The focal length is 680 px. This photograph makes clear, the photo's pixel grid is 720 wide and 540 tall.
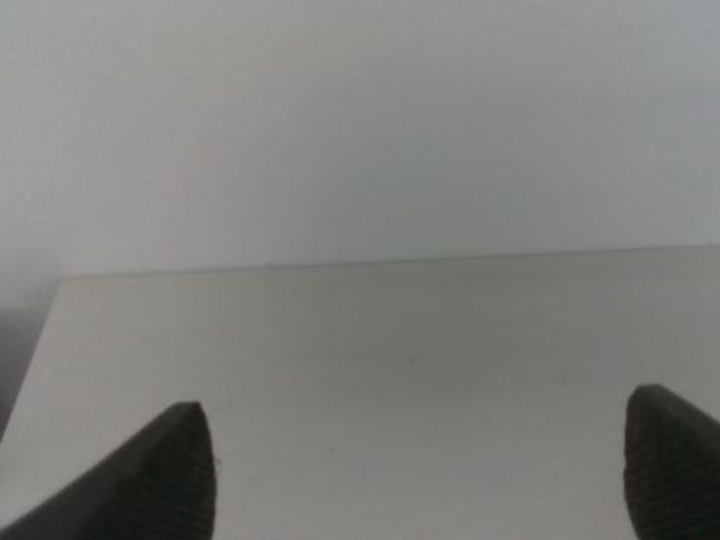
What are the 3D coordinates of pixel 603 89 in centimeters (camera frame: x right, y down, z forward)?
(20.7, -15.3, 56.7)

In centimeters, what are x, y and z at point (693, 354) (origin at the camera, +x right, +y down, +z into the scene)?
(28.3, 7.2, 56.4)

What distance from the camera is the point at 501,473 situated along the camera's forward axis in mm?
479

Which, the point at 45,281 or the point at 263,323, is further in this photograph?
the point at 45,281

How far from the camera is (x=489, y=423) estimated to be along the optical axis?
0.513 m

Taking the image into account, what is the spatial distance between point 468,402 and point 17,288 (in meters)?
0.442

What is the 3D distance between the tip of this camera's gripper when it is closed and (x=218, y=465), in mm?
393

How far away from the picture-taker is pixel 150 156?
1.945ft

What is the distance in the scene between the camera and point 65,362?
22.76 inches

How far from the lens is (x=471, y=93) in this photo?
1.860 ft

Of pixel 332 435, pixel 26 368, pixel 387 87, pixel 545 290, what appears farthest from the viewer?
pixel 26 368

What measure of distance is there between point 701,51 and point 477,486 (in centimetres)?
39.5

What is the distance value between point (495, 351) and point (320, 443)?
0.557ft

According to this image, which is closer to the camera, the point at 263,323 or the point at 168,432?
the point at 168,432

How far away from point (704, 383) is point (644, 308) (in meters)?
0.091

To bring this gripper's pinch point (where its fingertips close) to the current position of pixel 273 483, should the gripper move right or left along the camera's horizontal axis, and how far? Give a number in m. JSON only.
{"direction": "left", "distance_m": 0.070}

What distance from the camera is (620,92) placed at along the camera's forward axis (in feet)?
1.866

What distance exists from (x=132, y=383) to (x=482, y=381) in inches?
11.01

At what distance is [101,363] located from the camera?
0.575m

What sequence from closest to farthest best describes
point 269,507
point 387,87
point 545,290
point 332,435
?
point 269,507 → point 332,435 → point 387,87 → point 545,290

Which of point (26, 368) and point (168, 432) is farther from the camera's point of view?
point (26, 368)

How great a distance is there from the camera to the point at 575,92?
0.568 m

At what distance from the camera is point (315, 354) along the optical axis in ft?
1.876

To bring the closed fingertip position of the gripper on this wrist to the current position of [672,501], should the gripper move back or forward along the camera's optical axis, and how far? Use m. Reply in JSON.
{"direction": "back", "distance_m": 0.020}

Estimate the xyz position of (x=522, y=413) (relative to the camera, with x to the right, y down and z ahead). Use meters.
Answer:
(0.126, 0.111, 0.519)

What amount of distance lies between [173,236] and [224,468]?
0.801 ft

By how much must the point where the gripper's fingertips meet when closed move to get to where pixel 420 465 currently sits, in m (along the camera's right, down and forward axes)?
(0.032, 0.109, 0.367)
